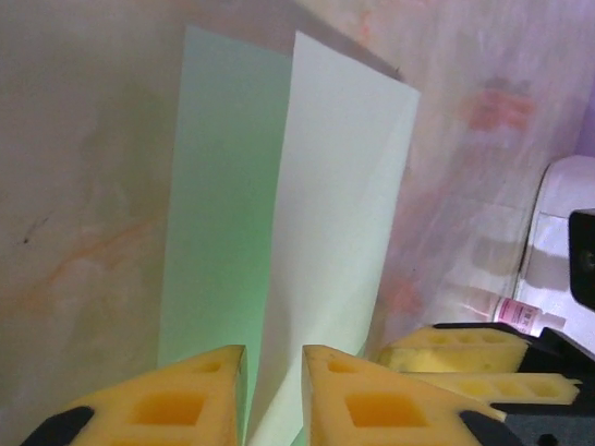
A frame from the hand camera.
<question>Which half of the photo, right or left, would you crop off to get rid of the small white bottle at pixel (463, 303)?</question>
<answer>Right</answer>
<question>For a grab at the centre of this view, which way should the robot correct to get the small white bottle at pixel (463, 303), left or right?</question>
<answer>Right</answer>
